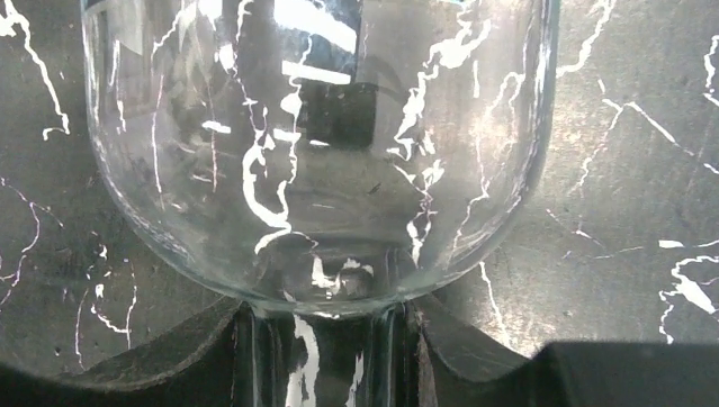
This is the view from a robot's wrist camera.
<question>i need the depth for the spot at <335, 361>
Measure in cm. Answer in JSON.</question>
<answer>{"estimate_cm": 10.2}</answer>
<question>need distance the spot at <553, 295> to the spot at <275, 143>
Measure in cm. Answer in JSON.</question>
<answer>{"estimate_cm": 10.7}</answer>
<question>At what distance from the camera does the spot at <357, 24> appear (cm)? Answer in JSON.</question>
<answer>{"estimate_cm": 7.9}</answer>
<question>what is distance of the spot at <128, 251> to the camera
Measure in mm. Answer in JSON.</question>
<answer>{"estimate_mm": 167}</answer>
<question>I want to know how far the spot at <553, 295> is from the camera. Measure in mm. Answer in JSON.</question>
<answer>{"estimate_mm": 149}</answer>
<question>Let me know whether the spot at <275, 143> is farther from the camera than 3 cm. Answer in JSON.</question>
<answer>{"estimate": true}</answer>
